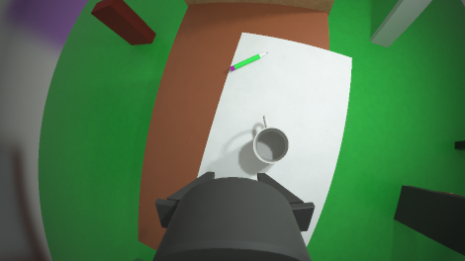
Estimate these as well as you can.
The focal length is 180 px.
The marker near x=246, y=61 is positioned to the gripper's right.
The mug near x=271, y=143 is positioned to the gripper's right.
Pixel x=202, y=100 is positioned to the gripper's left.
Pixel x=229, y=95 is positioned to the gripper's left.
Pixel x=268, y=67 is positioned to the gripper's right.
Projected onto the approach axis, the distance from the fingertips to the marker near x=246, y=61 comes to 0.413 m.
